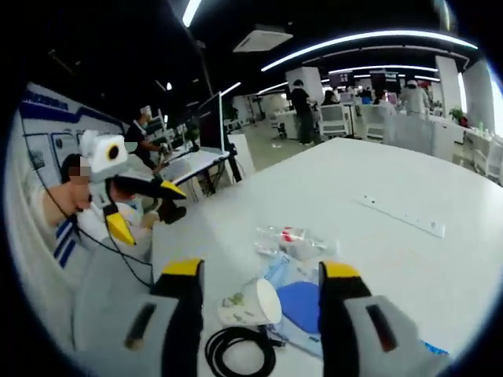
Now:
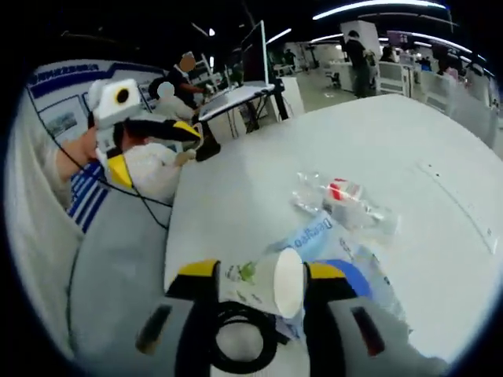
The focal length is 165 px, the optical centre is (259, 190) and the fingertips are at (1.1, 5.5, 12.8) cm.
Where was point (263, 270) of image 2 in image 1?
[248, 294]
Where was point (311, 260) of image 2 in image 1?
[280, 286]
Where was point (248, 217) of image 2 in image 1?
[222, 266]
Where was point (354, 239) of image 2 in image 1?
[308, 266]
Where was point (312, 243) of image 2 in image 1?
[277, 275]
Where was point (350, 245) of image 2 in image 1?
[305, 270]
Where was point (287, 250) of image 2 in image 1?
[261, 280]
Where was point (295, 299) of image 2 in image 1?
[275, 311]
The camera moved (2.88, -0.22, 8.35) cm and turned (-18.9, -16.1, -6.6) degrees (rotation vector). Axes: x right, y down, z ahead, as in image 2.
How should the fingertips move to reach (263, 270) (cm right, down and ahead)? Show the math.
Same point in image 1: (248, 294)
Lens distortion: too large to triangulate
Depth: about 14.0 cm
Right of the camera: about 0.4 cm
Down from the camera: about 7.4 cm
Offset = (right, down, depth) - fingertips = (0.4, 7.4, 14.0) - (1.1, 5.5, 12.8) = (-0.7, 1.9, 1.2) cm
Would closing now pinch that exact spot? no
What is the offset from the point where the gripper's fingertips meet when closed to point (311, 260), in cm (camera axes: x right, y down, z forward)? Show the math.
Same point in image 1: (280, 286)
Lens distortion: too large to triangulate
Depth: about 19.4 cm
Right of the camera: about 6.8 cm
Down from the camera: about 9.1 cm
Offset = (right, down, depth) - fingertips = (6.8, 9.1, 19.4) - (1.1, 5.5, 12.8) = (5.7, 3.6, 6.6) cm
Would closing now pinch that exact spot? no
